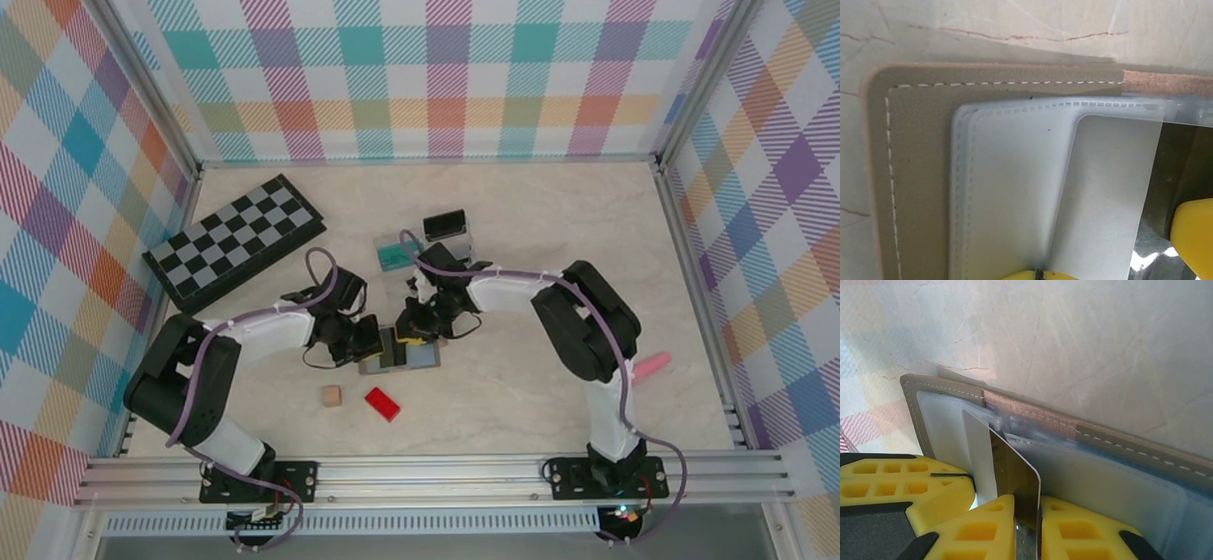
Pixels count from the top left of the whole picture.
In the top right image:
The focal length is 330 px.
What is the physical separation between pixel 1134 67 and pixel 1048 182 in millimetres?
37

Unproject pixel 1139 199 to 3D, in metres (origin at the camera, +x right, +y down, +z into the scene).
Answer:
(0.033, 0.018, 0.095)

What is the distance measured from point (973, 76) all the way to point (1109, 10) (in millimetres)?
36

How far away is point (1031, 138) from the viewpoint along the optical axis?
0.249 ft

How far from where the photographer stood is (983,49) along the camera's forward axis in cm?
6.8

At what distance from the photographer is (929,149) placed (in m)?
0.068

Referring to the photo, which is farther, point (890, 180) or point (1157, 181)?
point (1157, 181)

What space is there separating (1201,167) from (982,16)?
75 mm

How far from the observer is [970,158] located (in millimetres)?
72

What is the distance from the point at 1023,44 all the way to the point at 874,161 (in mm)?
38

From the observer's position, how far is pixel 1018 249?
0.275 feet

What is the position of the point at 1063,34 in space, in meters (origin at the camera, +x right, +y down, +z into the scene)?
(0.008, -0.023, 0.075)

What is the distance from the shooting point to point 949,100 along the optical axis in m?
0.067

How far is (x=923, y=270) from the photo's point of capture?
0.248 feet

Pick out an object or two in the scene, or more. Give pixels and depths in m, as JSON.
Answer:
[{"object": "beige-grey outer", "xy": [915, 214], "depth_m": 0.071}]

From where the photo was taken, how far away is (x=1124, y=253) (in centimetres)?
10.1

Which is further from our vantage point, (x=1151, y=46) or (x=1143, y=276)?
(x=1143, y=276)

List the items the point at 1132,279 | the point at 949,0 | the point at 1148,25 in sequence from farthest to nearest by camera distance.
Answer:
1. the point at 1132,279
2. the point at 1148,25
3. the point at 949,0
